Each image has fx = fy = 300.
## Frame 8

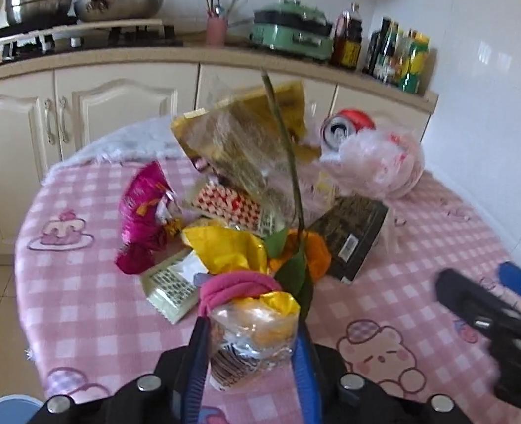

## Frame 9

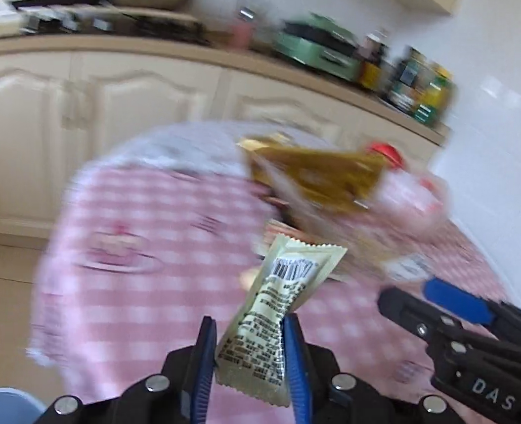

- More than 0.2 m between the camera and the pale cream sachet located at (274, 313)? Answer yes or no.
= no
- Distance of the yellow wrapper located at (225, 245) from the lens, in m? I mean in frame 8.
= 0.156
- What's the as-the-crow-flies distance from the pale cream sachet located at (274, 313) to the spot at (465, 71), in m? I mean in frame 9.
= 1.253
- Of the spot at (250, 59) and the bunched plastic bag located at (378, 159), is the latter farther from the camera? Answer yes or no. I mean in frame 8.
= no
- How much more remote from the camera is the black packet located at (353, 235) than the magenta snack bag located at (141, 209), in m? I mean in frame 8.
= 0.045
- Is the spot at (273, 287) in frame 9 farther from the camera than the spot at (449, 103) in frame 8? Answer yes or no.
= no
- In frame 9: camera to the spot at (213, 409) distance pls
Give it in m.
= 0.129
